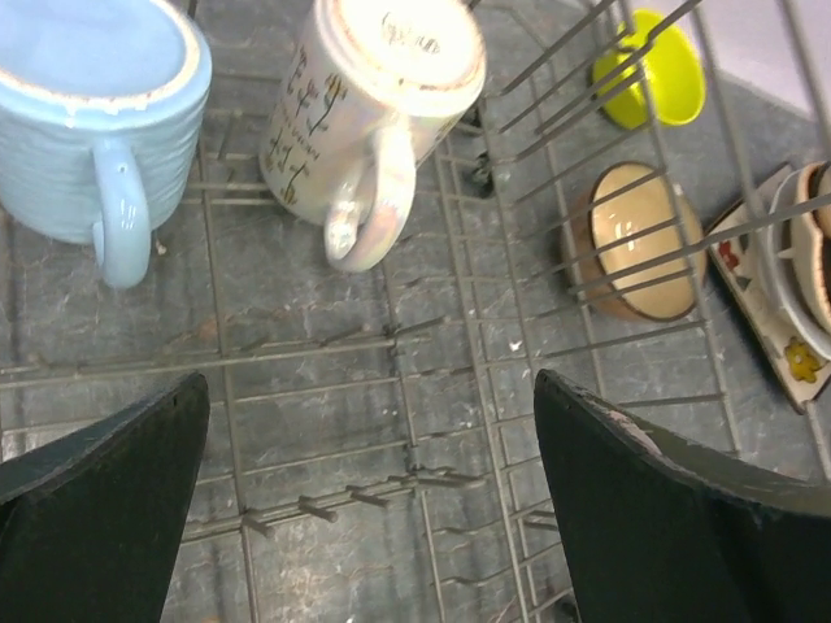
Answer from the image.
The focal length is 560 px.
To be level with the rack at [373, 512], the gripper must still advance 5.1 centimeters.
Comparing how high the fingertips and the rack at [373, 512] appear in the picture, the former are higher.
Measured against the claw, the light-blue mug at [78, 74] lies left.
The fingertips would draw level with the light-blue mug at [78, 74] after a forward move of 12.6 centimeters.
